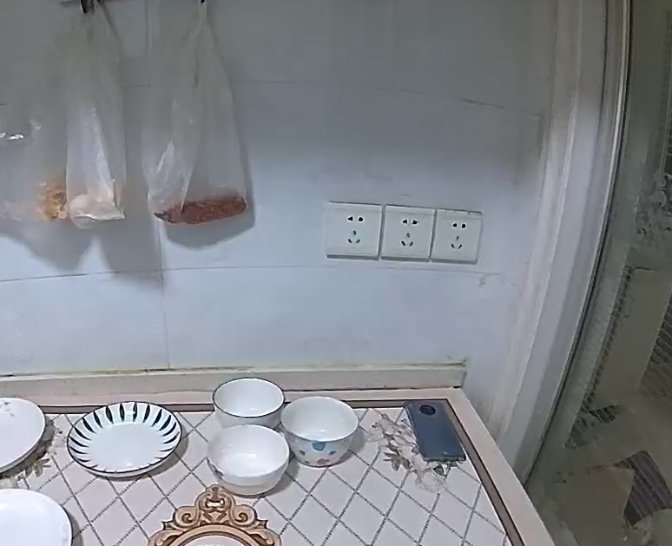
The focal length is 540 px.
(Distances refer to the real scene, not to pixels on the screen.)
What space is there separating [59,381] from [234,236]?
1.374 ft

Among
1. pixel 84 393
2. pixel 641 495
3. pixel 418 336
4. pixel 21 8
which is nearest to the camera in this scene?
pixel 21 8

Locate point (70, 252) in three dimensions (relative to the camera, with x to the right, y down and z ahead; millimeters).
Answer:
(-424, -49, 795)

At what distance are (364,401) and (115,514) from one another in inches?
19.22

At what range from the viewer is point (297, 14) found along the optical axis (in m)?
0.736

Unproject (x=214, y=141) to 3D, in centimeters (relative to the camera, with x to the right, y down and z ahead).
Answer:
(-16.8, -19.7, 75.1)

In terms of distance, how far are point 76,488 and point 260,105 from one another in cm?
63.4

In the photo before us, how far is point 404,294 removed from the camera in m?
0.951

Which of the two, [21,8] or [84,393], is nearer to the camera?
[21,8]

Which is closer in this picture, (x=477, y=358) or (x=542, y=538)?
(x=542, y=538)

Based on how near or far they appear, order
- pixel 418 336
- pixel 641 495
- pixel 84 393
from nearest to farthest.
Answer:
pixel 641 495 → pixel 84 393 → pixel 418 336

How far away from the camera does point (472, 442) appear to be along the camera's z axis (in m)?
0.873

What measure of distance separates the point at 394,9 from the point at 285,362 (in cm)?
64.1

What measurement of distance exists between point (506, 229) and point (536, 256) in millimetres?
105

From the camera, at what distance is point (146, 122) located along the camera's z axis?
0.724m

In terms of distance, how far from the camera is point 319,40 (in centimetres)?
75.8

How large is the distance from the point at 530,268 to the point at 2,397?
37.48 inches

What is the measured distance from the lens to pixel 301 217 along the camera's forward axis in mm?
858

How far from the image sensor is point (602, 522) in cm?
82.6

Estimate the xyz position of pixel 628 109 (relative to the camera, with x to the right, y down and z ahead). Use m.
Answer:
(0.444, -0.268, 0.698)

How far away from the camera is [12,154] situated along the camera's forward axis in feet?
2.129

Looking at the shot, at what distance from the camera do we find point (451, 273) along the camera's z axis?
952 millimetres

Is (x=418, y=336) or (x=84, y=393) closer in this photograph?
(x=84, y=393)
